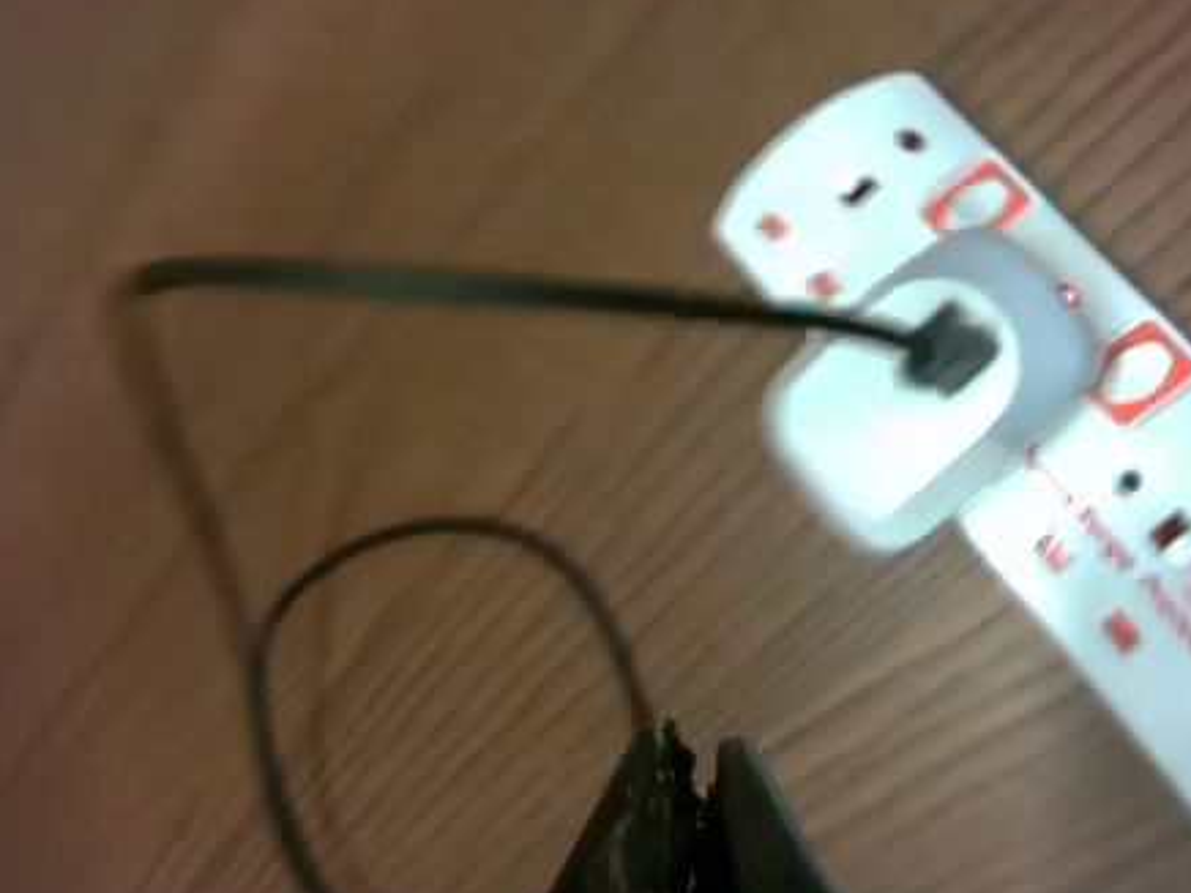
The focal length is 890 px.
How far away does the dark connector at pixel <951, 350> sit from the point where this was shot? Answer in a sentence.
The dark connector at pixel <951, 350> sits about 17.9 centimetres away.

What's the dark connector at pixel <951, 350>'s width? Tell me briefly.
About 1.6 centimetres across.

